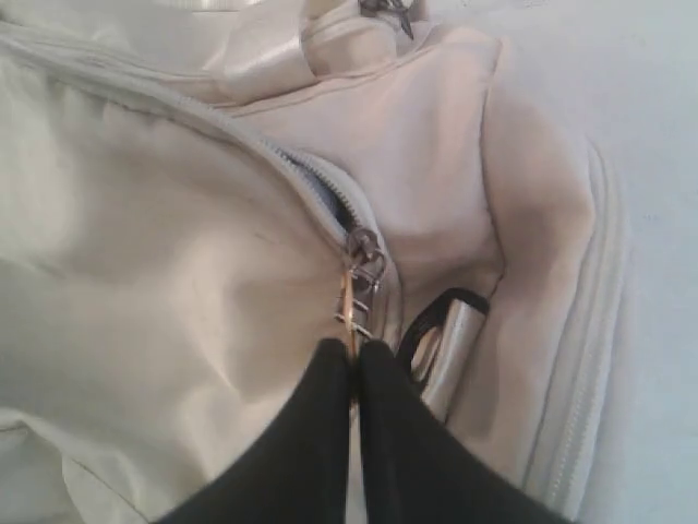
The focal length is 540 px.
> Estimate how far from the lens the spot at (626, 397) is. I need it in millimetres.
293
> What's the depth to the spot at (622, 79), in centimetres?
33
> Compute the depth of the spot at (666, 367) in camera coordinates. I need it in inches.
12
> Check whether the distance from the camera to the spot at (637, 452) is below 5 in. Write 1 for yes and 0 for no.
0
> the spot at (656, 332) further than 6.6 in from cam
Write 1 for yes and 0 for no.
1
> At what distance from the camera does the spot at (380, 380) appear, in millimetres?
98
